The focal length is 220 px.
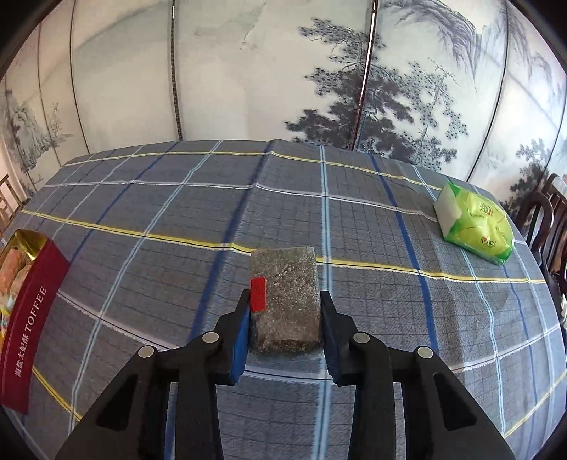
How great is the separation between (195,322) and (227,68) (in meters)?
0.556

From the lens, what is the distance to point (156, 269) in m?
0.189

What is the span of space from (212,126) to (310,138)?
276mm

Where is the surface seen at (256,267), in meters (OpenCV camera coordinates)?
(-0.016, 0.015, 0.117)

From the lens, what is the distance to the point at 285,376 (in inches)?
5.33

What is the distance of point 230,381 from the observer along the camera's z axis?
2.44 inches

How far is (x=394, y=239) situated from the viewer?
0.782 feet

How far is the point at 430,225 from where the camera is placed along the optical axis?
0.258 metres

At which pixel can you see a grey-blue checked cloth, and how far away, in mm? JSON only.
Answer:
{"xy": [372, 226], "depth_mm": 251}

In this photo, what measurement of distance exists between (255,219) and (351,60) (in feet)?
1.480

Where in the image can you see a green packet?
(476, 222)

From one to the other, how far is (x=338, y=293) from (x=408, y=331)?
3.00 inches

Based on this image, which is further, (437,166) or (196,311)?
(437,166)

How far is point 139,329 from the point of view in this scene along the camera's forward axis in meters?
0.145

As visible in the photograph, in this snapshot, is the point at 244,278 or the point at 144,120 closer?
the point at 244,278

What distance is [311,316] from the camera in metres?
0.099

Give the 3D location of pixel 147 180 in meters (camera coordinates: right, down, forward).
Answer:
(-0.226, -0.098, 0.299)

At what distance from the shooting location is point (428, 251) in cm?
22.7

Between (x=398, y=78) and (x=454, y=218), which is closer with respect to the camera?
(x=454, y=218)

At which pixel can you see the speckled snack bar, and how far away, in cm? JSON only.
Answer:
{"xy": [283, 301], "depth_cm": 10.3}
